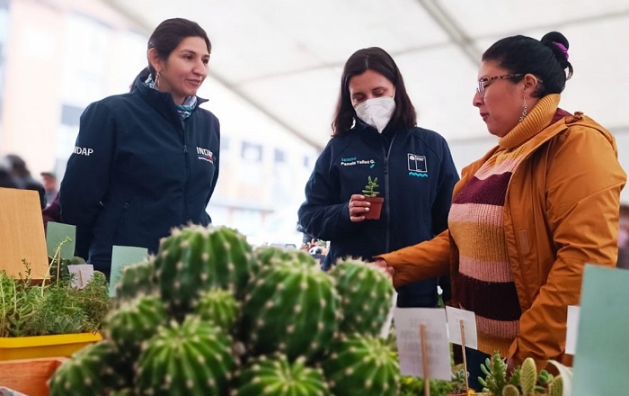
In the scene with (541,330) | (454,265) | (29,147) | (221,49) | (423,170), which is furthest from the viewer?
(221,49)

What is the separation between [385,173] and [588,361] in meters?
1.54

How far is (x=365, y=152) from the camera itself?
2.29 metres

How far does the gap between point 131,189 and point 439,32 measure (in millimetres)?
5006

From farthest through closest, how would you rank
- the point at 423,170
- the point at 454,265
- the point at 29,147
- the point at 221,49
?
the point at 221,49, the point at 29,147, the point at 423,170, the point at 454,265

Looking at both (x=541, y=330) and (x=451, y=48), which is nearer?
(x=541, y=330)

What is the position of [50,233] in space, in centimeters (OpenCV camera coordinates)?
(-89, 12, 197)

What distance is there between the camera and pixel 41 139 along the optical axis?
6355 mm

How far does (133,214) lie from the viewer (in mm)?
2191

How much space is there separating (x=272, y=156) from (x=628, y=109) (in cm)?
467

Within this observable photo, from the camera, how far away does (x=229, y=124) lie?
800cm

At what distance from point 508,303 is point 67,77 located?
242 inches

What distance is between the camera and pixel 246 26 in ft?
23.4

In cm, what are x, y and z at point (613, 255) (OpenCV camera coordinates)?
(77, 15, 149)

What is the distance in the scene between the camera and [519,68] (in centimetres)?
173

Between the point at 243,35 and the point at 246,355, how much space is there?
7076 millimetres

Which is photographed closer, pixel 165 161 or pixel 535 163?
pixel 535 163

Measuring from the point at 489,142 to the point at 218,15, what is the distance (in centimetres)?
373

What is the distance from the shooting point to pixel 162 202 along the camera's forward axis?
2.20 meters

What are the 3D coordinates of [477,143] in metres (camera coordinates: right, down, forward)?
(2.13, -0.71, 7.60)

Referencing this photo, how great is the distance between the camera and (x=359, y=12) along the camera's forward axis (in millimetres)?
6484

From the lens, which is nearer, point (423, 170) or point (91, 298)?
point (91, 298)

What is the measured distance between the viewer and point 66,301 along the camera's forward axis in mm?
1560
